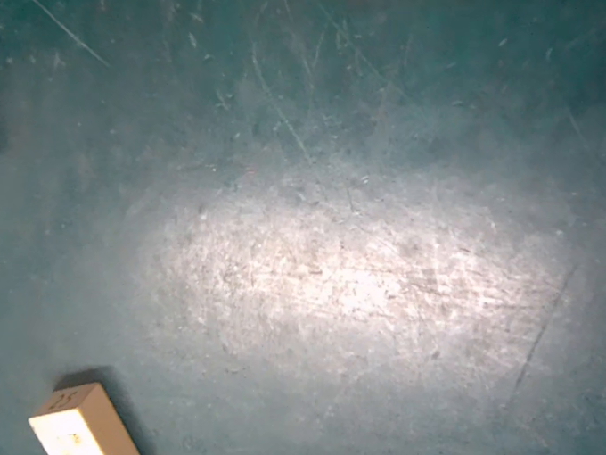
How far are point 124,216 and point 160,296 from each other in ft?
0.093

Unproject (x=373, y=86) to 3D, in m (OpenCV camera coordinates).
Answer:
(0.019, -0.035, 0.157)

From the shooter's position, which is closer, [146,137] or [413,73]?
[413,73]

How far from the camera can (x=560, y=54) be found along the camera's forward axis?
14.4 cm

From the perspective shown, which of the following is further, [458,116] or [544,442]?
[544,442]

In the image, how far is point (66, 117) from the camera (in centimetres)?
18.4

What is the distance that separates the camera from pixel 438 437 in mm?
197

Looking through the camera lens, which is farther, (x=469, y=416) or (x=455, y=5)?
(x=469, y=416)

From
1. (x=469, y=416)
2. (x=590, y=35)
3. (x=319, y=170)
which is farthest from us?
(x=469, y=416)

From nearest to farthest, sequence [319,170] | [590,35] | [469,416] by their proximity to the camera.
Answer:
[590,35]
[319,170]
[469,416]

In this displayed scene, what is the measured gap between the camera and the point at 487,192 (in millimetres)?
161

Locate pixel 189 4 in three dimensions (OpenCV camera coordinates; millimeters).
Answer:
(-31, -57, 160)

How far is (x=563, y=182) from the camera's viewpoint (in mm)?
156

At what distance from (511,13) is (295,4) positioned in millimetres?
54

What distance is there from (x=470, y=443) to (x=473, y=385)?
0.82 inches

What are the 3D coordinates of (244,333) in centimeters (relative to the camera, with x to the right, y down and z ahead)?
(-1.9, 3.2, 20.0)

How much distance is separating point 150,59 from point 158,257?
2.38 inches

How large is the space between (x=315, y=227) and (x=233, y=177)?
28mm

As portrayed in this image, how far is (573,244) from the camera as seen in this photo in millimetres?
161

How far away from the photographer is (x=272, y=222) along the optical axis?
0.181 metres

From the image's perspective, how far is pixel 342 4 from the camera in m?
0.151

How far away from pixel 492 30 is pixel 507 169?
0.110ft

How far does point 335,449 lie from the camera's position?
209mm
